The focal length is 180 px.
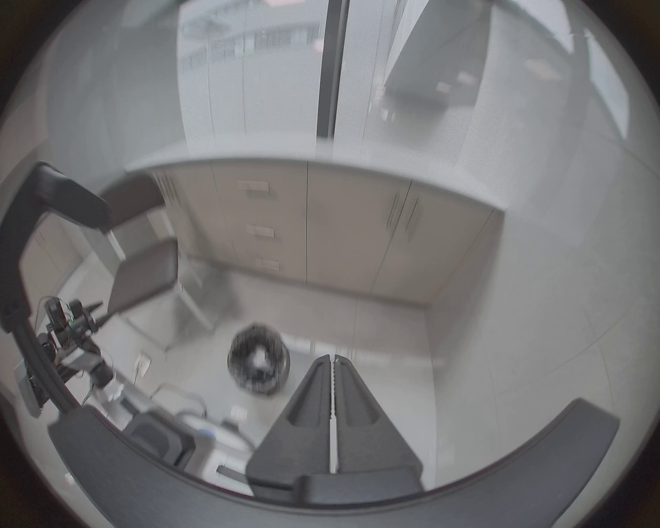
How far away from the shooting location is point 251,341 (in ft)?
2.17

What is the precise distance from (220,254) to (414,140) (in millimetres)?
1352

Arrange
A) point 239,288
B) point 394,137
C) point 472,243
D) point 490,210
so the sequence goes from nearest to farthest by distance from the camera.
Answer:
1. point 490,210
2. point 472,243
3. point 394,137
4. point 239,288

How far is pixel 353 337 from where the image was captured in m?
0.95

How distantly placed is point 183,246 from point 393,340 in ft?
5.07

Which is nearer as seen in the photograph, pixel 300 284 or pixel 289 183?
pixel 289 183

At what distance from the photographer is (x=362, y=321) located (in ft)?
3.36

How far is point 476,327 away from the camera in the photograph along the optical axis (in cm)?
59.2

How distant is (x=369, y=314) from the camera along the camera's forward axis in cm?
106.2

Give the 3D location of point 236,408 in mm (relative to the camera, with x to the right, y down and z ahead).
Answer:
(-428, 658, 619)

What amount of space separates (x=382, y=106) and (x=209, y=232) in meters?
1.19

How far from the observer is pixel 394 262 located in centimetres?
82.8

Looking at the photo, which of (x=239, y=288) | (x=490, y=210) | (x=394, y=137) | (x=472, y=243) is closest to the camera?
(x=490, y=210)

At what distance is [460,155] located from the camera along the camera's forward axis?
2.573ft

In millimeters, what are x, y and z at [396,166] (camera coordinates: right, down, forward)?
(246, -362, 582)

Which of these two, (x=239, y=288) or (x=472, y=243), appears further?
(x=239, y=288)

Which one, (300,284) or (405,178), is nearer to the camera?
(405,178)

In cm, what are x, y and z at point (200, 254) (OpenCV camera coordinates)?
(-90.8, -7.3, 108.2)

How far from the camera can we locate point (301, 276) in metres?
1.03

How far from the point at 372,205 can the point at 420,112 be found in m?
0.66

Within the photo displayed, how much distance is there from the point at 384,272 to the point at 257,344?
0.69m

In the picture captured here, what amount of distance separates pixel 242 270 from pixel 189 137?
3.905 feet

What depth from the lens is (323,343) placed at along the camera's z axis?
35.77 inches
